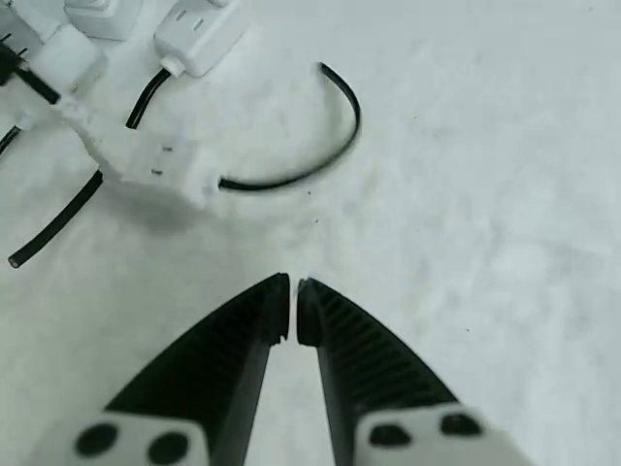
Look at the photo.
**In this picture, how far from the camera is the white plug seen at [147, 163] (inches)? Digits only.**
7.4

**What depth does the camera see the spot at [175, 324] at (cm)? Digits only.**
20.0

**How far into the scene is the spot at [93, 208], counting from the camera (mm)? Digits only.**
223

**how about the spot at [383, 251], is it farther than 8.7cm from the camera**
yep

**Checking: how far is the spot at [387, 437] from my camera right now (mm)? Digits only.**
74

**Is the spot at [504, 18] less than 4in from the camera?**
nope

